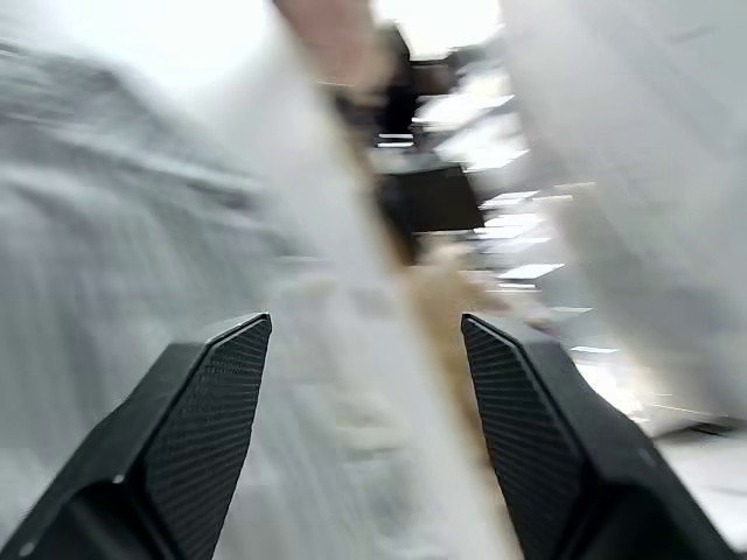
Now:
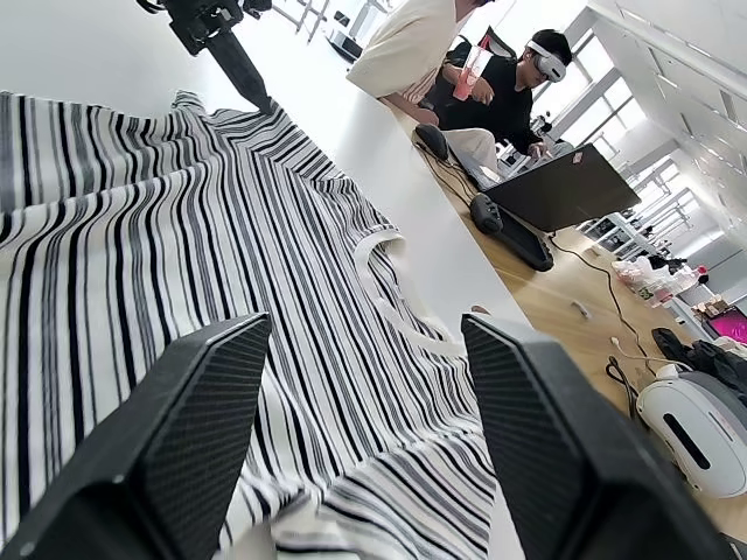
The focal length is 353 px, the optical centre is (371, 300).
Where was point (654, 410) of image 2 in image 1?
hidden
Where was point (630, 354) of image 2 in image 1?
hidden
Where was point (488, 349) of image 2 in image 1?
on the gripper
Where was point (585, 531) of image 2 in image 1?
on the gripper
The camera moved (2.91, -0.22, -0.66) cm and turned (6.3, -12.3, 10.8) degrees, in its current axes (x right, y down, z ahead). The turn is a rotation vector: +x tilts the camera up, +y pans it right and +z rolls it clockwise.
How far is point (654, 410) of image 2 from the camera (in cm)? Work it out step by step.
In image 1: hidden, so can't triangulate
Estimated depth: about 51.5 cm
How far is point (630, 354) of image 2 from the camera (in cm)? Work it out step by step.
In image 1: hidden, so can't triangulate
Estimated depth: about 69.2 cm
